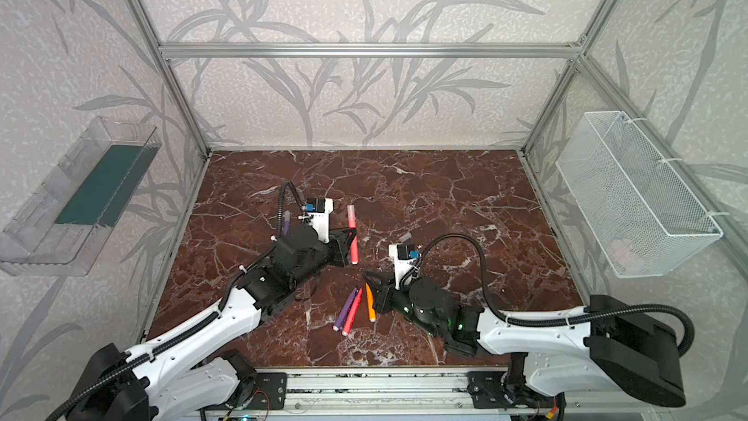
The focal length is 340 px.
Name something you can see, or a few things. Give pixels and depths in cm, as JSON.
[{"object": "aluminium front rail", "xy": [309, 391], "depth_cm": 76.5}]
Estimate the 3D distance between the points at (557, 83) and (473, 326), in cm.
84.1
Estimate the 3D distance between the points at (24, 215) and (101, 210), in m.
0.124
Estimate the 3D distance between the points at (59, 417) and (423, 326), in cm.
53.9
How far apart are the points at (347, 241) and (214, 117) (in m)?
0.713
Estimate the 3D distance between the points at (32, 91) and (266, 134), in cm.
67.1
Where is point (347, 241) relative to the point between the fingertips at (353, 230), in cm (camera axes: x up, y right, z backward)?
-2.1, -1.2, 2.8
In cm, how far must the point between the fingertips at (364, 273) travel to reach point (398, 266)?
10.9
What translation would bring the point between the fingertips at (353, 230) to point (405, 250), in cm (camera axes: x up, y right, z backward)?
-2.9, 10.7, 8.2
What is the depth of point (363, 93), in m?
1.109
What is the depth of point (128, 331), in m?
0.863
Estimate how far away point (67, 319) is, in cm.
68.8
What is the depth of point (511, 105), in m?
1.151
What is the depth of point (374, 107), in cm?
115.4
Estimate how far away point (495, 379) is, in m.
0.761
